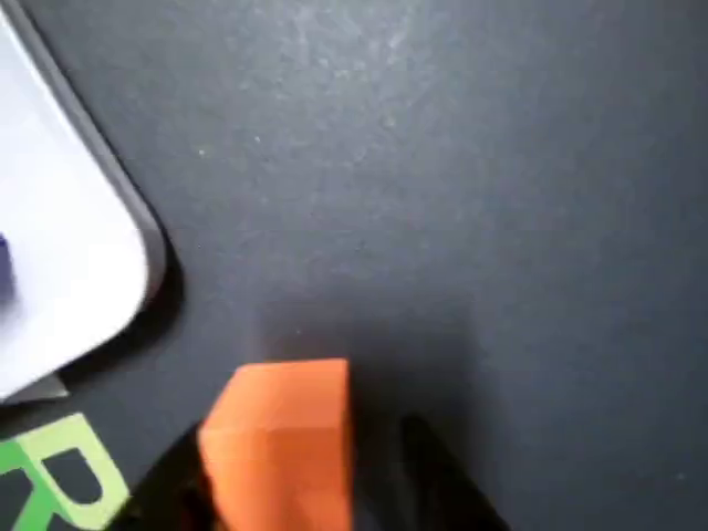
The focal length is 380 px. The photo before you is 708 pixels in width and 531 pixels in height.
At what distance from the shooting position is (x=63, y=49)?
7.6cm

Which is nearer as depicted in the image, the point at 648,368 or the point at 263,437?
the point at 263,437

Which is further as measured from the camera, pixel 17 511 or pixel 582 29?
pixel 17 511

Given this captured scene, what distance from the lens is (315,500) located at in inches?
2.82

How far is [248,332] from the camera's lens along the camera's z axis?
3.66 inches

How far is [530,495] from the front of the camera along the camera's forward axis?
0.107m

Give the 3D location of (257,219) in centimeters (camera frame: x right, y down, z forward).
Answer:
(-2.1, -1.1, 8.6)

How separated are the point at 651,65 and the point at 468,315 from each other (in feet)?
0.212

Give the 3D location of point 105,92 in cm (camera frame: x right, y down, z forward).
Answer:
(-5.1, -3.7, 7.9)

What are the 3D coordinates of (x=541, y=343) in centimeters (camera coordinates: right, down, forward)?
(4.6, 1.8, 9.5)

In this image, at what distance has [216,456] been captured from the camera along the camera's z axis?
0.070m

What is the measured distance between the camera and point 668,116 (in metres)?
0.080

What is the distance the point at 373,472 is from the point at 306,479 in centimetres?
4.0

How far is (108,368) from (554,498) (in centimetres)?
12.4

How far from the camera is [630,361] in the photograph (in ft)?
0.313

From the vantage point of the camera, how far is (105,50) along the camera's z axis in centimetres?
7.6

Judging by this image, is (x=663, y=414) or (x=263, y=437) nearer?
(x=263, y=437)

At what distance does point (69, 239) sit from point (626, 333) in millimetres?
131

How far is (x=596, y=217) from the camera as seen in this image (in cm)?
8.6

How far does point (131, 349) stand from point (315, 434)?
0.055 metres

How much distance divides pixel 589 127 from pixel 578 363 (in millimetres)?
56
